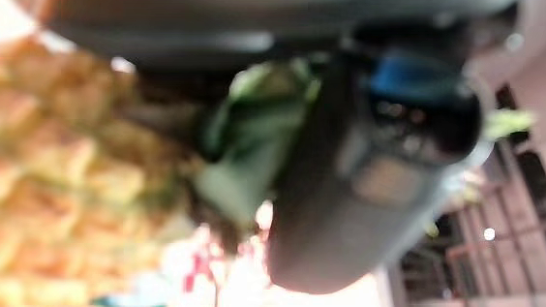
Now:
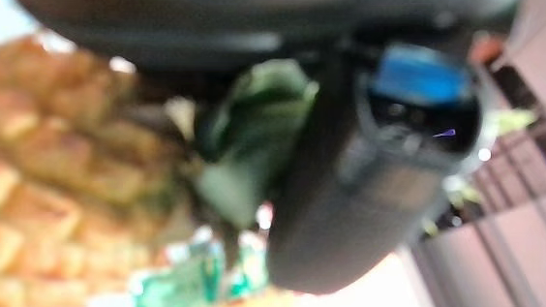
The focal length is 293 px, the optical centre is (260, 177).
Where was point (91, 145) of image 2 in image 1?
moved
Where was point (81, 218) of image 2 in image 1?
moved
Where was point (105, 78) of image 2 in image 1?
moved
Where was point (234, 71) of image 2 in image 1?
on the gripper
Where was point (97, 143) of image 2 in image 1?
moved
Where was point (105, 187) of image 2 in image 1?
moved
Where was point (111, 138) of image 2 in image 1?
moved
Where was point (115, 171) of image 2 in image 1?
moved
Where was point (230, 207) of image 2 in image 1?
moved
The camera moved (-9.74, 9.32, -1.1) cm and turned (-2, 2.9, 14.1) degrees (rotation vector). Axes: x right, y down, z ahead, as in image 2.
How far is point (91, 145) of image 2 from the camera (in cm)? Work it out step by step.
Match in image 1: it moved, so can't triangulate
Estimated depth ≈ 7.7 cm
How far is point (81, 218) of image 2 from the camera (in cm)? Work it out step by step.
Match in image 1: it moved, so can't triangulate
Estimated depth ≈ 7.4 cm
